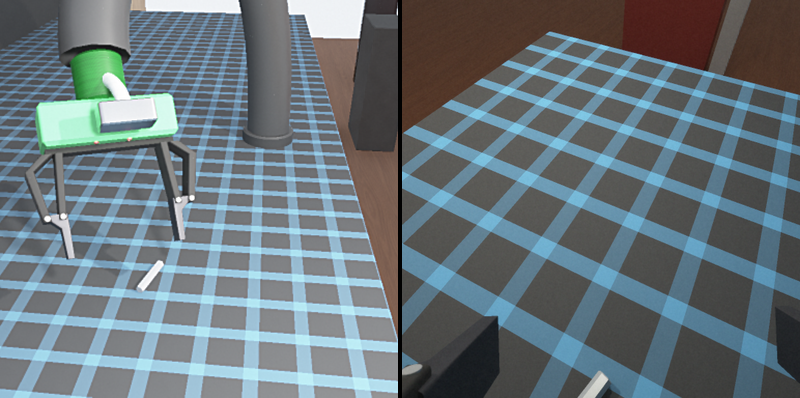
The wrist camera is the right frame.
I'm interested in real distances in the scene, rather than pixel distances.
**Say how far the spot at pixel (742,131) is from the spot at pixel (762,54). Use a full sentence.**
distance from the spot at pixel (742,131) to the spot at pixel (762,54) is roughly 211.3 centimetres

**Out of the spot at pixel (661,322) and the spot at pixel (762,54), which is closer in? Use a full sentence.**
Of the spot at pixel (661,322) and the spot at pixel (762,54), the camera is closer to the spot at pixel (661,322).

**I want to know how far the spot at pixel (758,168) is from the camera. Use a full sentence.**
By my estimate, the spot at pixel (758,168) is 25.7 centimetres from the camera.

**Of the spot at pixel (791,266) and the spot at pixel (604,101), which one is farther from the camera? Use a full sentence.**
Between the spot at pixel (604,101) and the spot at pixel (791,266), the object deeper in the scene is the spot at pixel (604,101).

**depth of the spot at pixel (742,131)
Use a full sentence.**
The camera depth at the spot at pixel (742,131) is 28.8 centimetres.

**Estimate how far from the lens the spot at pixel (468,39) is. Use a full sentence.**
The distance from the camera to the spot at pixel (468,39) comes out to 199.5 centimetres.

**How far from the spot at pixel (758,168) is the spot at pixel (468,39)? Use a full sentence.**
The distance separating the spot at pixel (468,39) and the spot at pixel (758,168) is roughly 231.2 centimetres.

